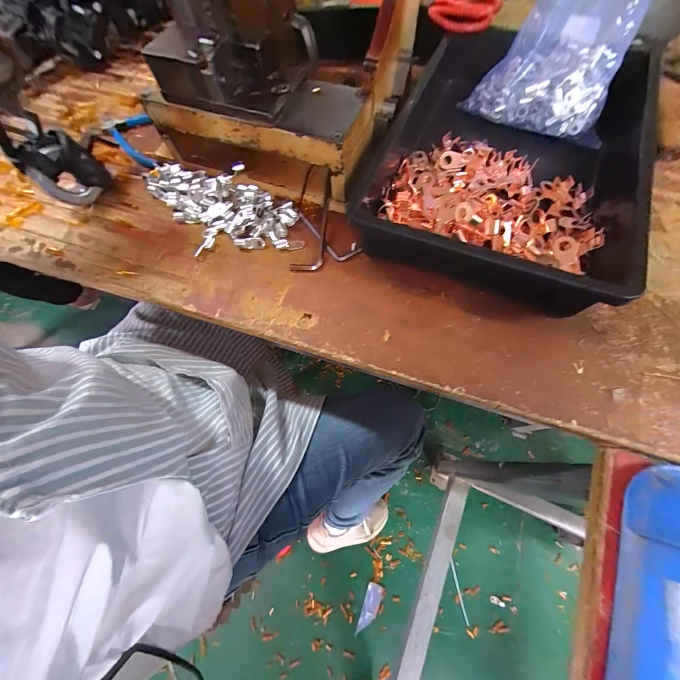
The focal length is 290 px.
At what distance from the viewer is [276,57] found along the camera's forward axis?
12.82 inches

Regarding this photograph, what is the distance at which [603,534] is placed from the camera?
22.2 centimetres

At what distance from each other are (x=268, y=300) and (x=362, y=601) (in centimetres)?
86.9

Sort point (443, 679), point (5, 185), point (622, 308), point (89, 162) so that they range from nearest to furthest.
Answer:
point (622, 308), point (89, 162), point (5, 185), point (443, 679)

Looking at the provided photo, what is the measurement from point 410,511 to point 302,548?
12.71 inches

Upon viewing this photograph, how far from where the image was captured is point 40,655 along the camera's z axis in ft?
0.42

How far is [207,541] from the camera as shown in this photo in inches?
9.75

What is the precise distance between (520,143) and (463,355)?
0.33m

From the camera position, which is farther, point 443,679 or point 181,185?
point 443,679

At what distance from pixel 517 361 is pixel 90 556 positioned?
0.33 metres

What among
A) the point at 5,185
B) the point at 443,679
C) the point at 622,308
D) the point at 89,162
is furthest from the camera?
the point at 443,679

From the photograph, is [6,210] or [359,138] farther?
[6,210]

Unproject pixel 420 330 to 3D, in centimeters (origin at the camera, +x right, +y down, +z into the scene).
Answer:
(8.0, -1.0, 28.7)

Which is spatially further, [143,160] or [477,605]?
[477,605]

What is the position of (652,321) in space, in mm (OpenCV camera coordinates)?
(295, -17, 272)

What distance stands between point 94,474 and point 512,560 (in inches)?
40.29

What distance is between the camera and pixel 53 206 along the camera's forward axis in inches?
14.96

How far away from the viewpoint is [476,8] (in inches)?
13.96

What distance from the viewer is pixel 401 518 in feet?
2.74

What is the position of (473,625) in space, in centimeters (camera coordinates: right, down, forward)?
(34.0, 72.9, 73.4)

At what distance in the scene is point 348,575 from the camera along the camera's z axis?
0.78 metres

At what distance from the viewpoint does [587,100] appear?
32.9 centimetres

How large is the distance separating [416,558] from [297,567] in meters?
0.33
